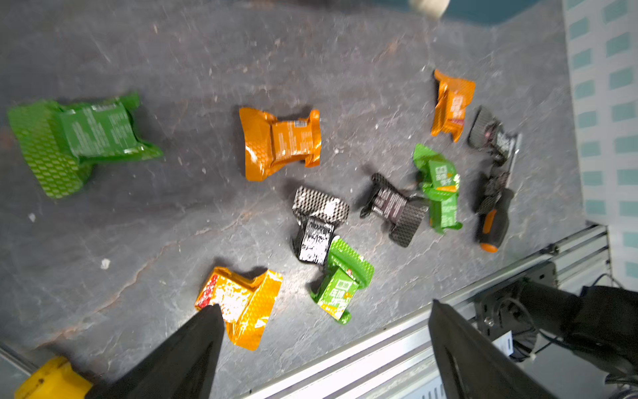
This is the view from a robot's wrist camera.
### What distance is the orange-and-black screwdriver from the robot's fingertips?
33.4 cm

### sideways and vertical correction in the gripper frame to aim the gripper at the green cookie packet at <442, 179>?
right 15.1 cm, down 2.4 cm

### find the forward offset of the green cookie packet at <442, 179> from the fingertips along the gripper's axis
19.5 cm

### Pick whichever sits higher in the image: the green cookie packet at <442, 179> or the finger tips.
the green cookie packet at <442, 179>

